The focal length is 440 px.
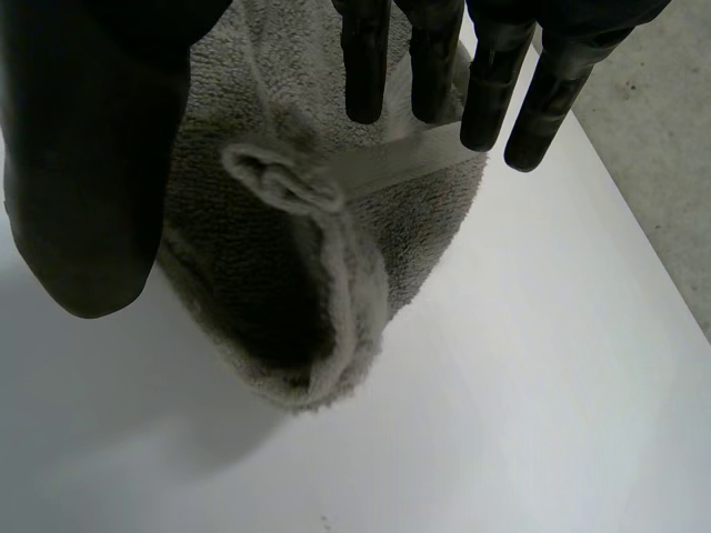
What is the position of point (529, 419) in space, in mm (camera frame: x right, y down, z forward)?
(100, 88, 245)

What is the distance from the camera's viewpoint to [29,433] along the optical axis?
115 millimetres

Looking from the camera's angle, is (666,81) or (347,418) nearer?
(347,418)

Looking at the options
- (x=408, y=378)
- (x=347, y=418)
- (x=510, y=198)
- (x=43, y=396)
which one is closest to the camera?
(x=43, y=396)

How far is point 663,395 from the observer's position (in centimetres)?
39.1

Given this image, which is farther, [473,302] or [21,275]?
[473,302]

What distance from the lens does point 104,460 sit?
122 mm

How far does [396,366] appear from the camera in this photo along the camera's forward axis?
0.654ft

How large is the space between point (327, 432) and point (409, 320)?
2.91 inches

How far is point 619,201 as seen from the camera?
23.68 inches

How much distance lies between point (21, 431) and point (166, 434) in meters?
0.037

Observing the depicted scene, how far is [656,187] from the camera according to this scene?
60.3 cm

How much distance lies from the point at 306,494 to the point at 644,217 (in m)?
0.655

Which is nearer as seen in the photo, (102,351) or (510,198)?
(102,351)

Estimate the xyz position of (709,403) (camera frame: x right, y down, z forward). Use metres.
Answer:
(0.393, 0.155, 0.477)

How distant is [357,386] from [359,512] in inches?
1.80

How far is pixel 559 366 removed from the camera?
0.946ft

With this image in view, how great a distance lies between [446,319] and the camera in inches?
9.25

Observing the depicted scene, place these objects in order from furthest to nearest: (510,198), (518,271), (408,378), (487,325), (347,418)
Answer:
1. (510,198)
2. (518,271)
3. (487,325)
4. (408,378)
5. (347,418)

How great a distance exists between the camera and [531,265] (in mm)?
323

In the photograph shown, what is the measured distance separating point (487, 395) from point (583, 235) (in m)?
0.276

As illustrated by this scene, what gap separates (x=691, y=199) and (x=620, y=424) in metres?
0.426

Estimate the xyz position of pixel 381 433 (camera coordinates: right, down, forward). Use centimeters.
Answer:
(1.2, 7.0, 17.9)
